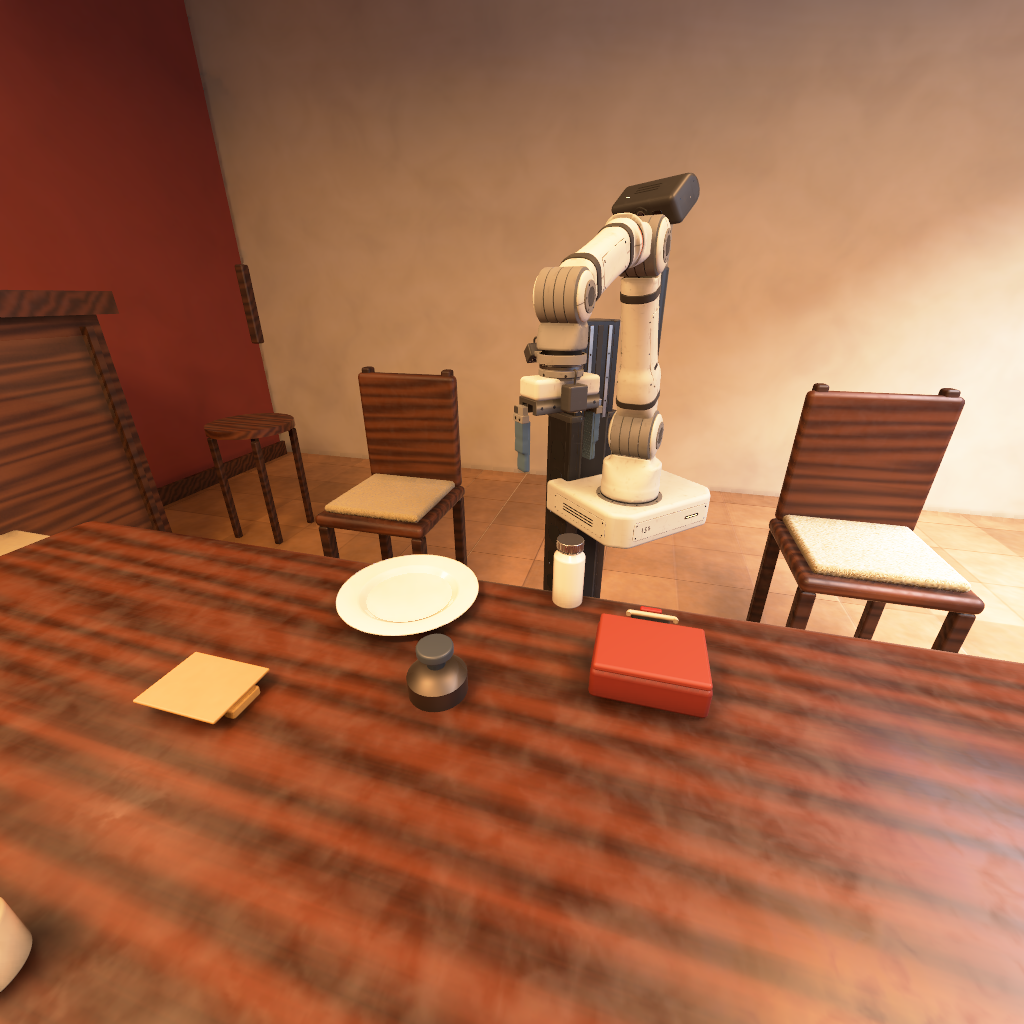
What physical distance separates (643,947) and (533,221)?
11.168 feet

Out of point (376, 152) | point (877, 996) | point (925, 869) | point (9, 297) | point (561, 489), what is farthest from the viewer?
point (376, 152)

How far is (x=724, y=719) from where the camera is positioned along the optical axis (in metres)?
0.621

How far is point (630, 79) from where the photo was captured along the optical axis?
8.414ft

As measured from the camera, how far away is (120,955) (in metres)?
0.400

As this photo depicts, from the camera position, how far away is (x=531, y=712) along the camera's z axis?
633 millimetres

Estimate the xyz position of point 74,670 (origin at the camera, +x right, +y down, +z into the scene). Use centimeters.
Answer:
(-66.6, 24.1, 70.6)

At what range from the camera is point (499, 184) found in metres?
2.936

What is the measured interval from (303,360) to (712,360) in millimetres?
3134

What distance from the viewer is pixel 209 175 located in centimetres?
323.8

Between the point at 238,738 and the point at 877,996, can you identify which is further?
the point at 238,738

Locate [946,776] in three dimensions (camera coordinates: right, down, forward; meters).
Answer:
(0.512, 0.312, 0.547)

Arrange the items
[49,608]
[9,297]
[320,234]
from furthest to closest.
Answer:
[320,234], [9,297], [49,608]

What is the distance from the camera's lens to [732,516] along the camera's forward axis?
296.4cm

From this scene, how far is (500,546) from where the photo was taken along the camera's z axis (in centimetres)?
261.5

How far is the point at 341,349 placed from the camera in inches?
145.12

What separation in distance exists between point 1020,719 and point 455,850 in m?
0.755

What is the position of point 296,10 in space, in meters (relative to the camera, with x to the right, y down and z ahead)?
(-1.323, -3.079, 2.848)

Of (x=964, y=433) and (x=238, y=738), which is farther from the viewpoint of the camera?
(x=964, y=433)

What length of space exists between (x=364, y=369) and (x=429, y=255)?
174.8cm

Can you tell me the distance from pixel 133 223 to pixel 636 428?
347.2 cm

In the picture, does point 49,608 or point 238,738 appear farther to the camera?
point 49,608

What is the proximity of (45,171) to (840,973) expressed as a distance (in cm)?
395.7
